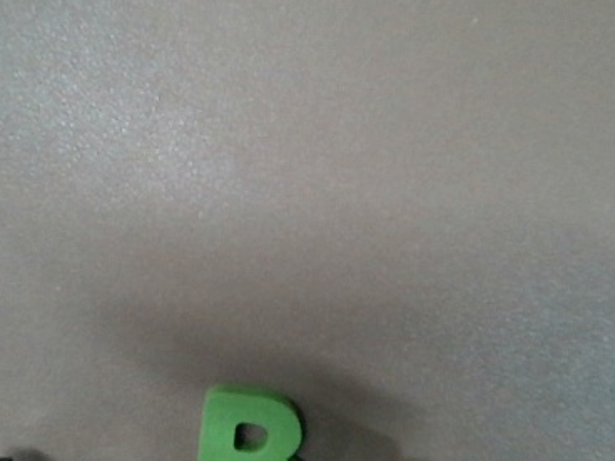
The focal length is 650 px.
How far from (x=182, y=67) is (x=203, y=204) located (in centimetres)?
3.1

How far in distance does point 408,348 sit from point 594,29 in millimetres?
82

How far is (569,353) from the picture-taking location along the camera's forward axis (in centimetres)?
15.2

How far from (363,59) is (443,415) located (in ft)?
0.272

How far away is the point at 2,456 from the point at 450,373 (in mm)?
107

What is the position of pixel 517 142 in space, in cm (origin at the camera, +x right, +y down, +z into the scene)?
(4.6, -2.0, 15.0)

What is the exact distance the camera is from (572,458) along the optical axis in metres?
0.153

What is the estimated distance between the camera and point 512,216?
0.494 ft

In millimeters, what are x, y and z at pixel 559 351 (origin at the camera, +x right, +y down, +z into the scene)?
(57, 28, 152)

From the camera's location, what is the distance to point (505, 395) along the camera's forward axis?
15.2 centimetres

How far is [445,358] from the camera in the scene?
151 mm

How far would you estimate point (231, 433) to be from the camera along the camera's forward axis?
14.2 cm

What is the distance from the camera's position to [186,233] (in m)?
0.146

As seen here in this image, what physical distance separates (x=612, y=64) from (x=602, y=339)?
62mm

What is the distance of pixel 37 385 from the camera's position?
14.5 centimetres

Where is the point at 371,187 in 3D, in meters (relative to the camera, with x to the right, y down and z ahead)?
(0.014, -0.010, 0.148)

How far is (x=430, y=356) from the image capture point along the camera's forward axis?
5.92 inches
